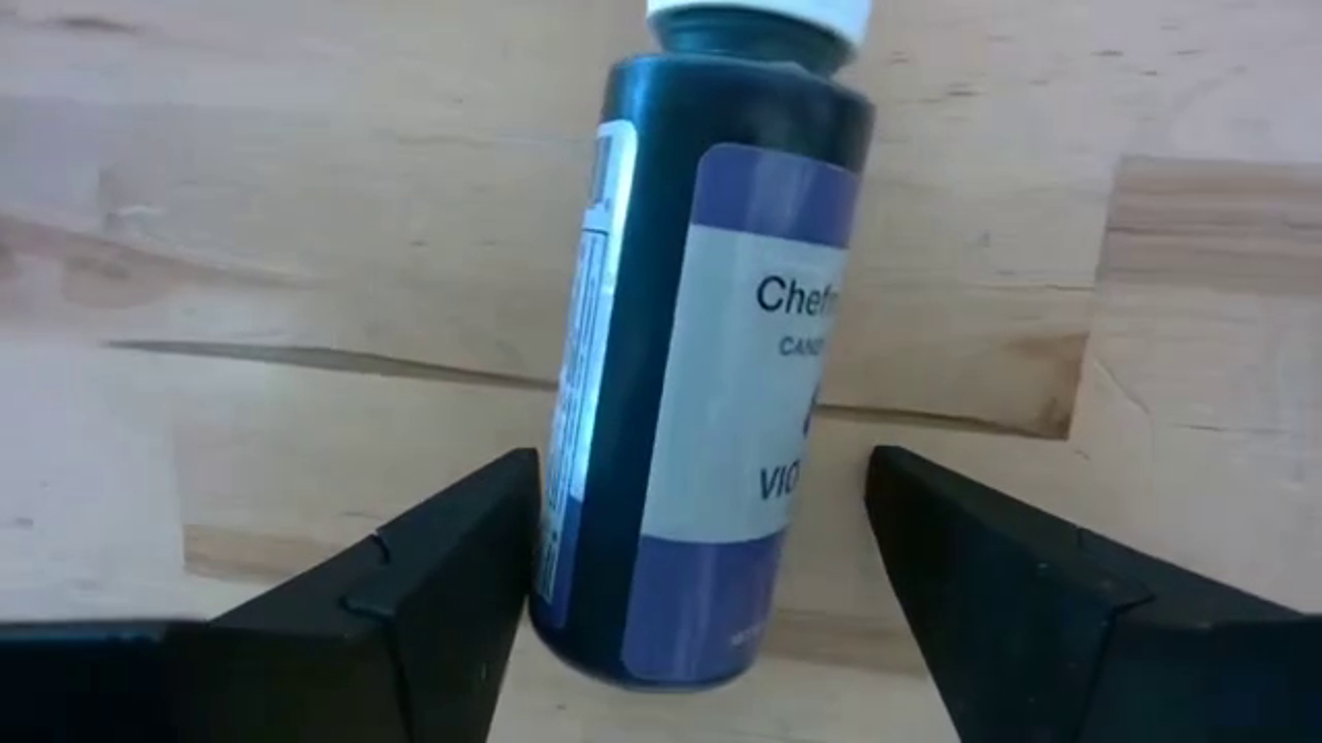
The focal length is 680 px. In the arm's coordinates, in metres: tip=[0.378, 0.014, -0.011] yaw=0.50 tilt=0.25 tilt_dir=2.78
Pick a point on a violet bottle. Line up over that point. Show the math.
Violet bottle: at (703, 393)
Where the gripper would land: (721, 479)
Error right in the picture ≈ -0.001 m
Error up in the picture ≈ 0.022 m
Picture right, in the arm's axes = (cos(yaw), sin(yaw)) = (cos(0.50), sin(0.50)) = (0.878, 0.479)
Picture up, in the arm's axes = (-sin(yaw), cos(yaw)) = (-0.479, 0.878)
Move = error right · picture right + error up · picture up = -0.001 · (0.878, 0.479) + 0.022 · (-0.479, 0.878) = (-0.011, 0.019) m
Goal = tip + move = (0.378, 0.014) + (-0.011, 0.019) = (0.367, 0.033) m
Length of the move = √((-0.011)² + 0.019²) = 0.022 m
Lined up before moving (within 0.02 m)? 0.022 ≥ 0.02, so no
